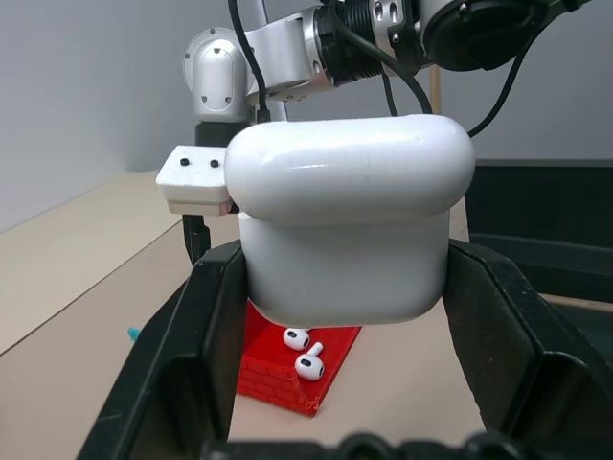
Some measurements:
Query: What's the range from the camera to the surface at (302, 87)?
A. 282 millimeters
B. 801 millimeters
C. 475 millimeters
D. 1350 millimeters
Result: A
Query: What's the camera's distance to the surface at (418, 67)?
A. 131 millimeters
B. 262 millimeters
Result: B
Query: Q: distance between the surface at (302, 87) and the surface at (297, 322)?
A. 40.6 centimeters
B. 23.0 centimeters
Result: B
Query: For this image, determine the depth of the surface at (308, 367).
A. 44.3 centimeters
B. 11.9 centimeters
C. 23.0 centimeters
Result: C
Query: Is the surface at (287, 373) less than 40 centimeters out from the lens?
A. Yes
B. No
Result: A
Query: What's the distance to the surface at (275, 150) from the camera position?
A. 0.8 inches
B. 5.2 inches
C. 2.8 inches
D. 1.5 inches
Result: C
